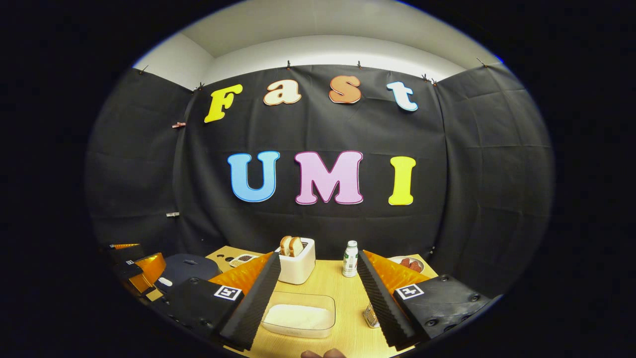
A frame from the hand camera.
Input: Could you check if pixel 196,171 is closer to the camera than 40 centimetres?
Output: no
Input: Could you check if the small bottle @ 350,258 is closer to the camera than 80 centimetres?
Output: yes
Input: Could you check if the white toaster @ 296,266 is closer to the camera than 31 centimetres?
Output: no
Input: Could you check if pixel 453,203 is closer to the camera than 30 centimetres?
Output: no
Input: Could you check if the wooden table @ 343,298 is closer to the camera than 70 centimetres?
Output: yes
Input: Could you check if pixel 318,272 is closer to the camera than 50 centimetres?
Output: no
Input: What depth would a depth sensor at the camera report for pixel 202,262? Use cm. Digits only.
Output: 34.9
